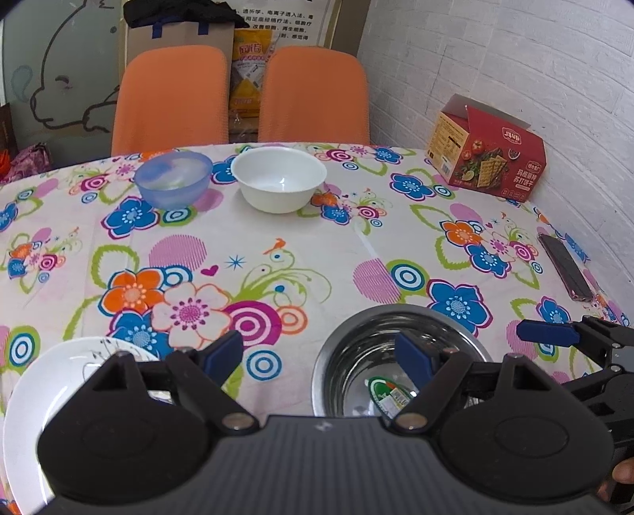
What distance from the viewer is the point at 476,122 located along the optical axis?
0.43m

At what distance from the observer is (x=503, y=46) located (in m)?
0.50

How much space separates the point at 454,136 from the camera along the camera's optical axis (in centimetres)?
47.6

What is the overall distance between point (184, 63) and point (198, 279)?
75.5 centimetres

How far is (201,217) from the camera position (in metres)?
0.32

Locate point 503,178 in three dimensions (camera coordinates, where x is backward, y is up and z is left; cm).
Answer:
(-50.2, 17.1, -35.5)

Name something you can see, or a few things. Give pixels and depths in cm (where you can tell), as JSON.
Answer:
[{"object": "red cracker box", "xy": [489, 159], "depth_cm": 46.7}, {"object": "white patterned plate", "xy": [44, 384]}, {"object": "blue bowl", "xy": [172, 178], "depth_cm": 35.1}, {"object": "white bowl", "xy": [279, 178], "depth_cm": 39.2}, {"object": "phone", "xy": [565, 266], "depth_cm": 39.6}, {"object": "steel bowl", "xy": [357, 353], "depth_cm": 21.4}]

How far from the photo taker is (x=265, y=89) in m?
0.78

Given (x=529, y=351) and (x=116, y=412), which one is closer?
(x=116, y=412)

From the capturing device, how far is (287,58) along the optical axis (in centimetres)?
74.9

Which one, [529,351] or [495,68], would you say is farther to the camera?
[495,68]

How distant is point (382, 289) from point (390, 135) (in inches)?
36.80

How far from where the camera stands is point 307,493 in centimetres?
4.0

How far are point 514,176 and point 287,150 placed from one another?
1.485ft

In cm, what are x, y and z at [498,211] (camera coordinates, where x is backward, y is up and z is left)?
(-48.6, 9.8, -32.5)

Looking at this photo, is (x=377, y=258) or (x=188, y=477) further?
(x=377, y=258)

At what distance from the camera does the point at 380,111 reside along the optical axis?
107.9 cm

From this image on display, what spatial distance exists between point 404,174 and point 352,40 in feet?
3.55
